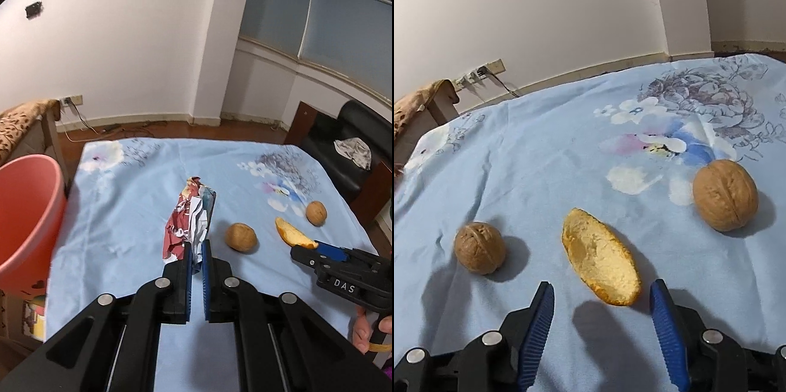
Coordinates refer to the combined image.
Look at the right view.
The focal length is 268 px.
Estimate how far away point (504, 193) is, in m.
0.211
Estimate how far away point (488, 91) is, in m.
1.497
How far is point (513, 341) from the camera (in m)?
0.078
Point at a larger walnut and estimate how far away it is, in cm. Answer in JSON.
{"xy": [726, 194], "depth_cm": 12.2}
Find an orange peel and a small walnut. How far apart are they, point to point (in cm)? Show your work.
Orange peel: pixel (601, 260), depth ≈ 13.4 cm
Small walnut: pixel (479, 247), depth ≈ 14.7 cm
Offset across the image ≈ 7.2 cm
Depth offset = 14.7 - 13.4 = 1.3 cm
Total distance = sqrt(offset across the image^2 + depth offset^2) = sqrt(7.2^2 + 1.3^2) = 7.3 cm
